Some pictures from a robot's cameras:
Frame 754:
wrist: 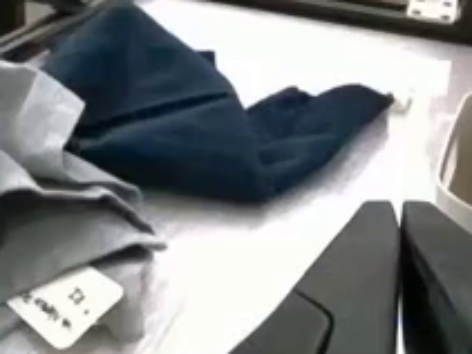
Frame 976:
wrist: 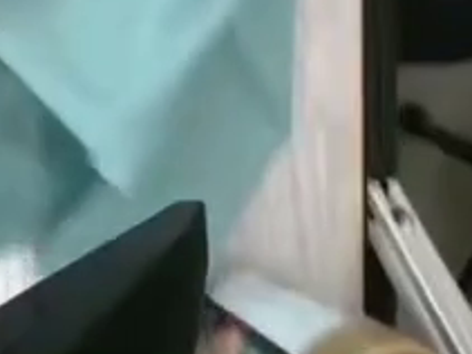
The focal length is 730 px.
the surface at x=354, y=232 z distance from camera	36.2 centimeters
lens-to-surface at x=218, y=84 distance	28.7 centimeters
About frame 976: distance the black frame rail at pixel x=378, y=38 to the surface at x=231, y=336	16.0 centimeters
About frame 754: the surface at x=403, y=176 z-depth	46.6 centimeters
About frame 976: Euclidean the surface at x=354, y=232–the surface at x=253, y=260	5.8 centimeters
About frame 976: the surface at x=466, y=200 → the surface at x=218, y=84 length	116.6 centimeters
